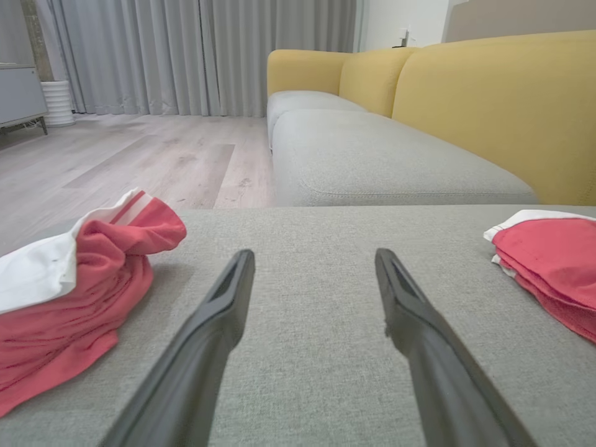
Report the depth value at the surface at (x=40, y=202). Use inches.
Around 51.8 inches

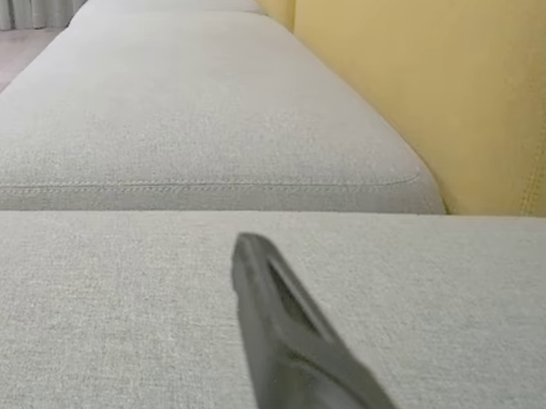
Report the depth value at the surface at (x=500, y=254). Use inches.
Around 17.2 inches

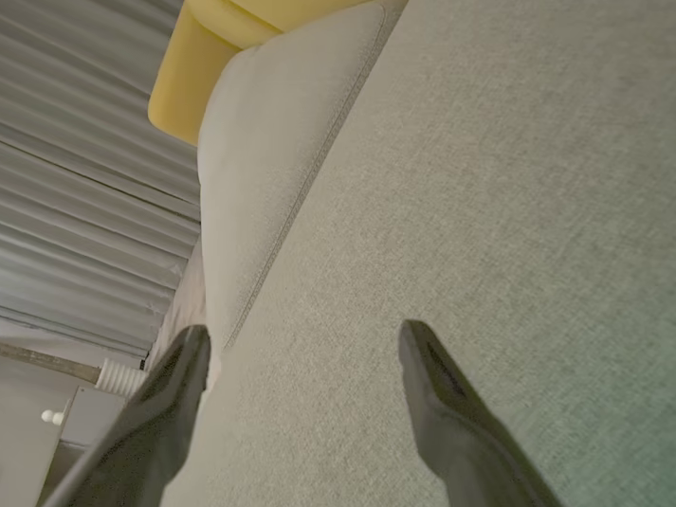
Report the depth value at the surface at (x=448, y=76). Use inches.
Around 10.4 inches

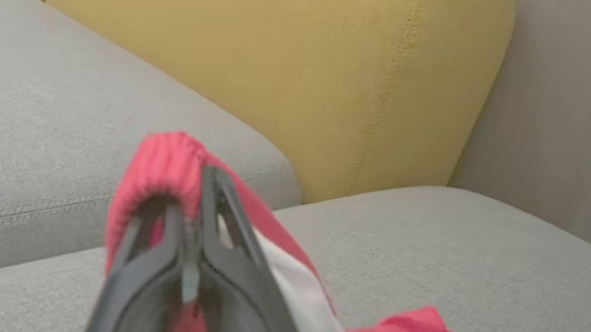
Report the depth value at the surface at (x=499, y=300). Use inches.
Around 17.7 inches

